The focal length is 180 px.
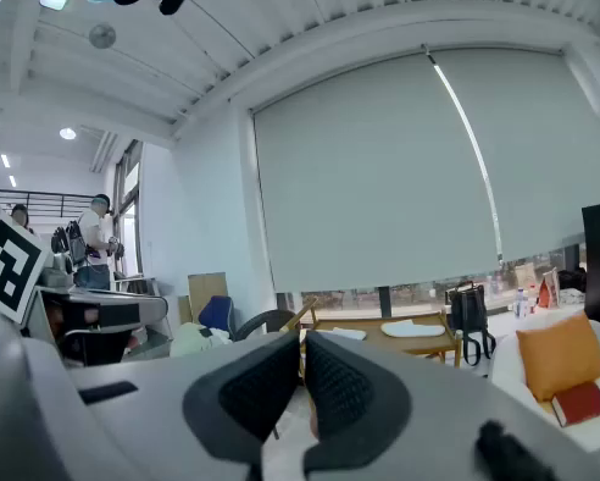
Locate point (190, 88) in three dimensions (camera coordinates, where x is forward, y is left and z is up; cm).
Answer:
(152.1, 120.5, 167.4)

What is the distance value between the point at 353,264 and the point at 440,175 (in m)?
0.859

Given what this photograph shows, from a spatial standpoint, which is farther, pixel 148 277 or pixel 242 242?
pixel 148 277

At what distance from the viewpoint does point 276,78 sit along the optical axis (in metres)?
1.371

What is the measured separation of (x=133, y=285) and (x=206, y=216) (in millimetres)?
1913

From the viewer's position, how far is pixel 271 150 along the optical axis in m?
1.568

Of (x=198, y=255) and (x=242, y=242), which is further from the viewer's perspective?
(x=198, y=255)

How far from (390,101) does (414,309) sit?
1.651 metres

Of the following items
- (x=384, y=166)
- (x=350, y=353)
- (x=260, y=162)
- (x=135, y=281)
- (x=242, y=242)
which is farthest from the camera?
(x=135, y=281)

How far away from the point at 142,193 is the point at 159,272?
148.3 cm

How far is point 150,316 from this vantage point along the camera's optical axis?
14.4cm

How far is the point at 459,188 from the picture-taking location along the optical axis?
95.1cm

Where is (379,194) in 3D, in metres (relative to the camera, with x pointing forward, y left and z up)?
(1.181, -0.546, 0.315)

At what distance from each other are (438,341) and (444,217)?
809 millimetres

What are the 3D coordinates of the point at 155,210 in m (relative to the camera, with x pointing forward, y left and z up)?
(2.254, 2.082, 0.435)

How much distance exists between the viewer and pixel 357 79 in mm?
1209

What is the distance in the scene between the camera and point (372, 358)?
7.1cm

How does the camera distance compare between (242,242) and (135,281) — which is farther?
(135,281)

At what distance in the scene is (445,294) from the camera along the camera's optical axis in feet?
3.328

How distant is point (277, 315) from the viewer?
4.284ft

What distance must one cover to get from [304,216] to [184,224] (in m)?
1.394

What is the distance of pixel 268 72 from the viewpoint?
4.427ft

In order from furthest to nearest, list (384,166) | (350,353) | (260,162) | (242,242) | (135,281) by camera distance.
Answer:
(135,281)
(260,162)
(242,242)
(384,166)
(350,353)
